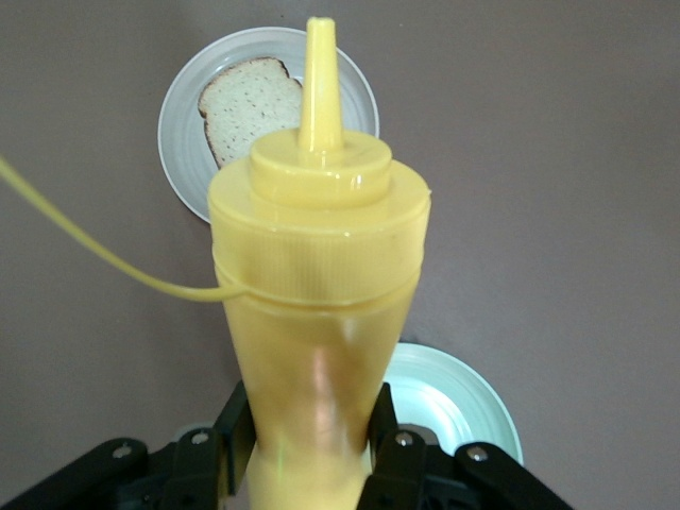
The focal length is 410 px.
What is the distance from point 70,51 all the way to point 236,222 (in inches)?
17.63

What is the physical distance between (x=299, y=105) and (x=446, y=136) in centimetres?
14.3

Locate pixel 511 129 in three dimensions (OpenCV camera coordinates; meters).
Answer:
(0.162, -0.123, 0.393)

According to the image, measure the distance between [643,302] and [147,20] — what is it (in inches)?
21.57

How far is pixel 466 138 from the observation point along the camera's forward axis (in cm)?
39.2

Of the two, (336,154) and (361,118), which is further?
(361,118)

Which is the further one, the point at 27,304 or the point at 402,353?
the point at 27,304

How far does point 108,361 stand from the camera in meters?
0.37

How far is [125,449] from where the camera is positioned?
0.11 meters

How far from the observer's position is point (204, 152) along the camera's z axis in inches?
14.96

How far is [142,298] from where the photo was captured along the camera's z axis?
1.231 ft

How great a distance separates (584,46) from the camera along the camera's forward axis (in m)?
0.40

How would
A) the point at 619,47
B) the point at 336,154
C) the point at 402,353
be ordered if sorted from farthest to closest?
the point at 619,47, the point at 402,353, the point at 336,154

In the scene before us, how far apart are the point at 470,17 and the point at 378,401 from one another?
0.41m

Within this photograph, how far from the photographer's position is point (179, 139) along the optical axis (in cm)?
37.7

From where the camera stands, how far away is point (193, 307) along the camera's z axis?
374 millimetres

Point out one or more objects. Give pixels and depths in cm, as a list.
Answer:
- bottle (317,266): 9.1 cm
- bread (250,112): 37.8 cm

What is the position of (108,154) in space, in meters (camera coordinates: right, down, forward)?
(-0.225, -0.098, 0.393)
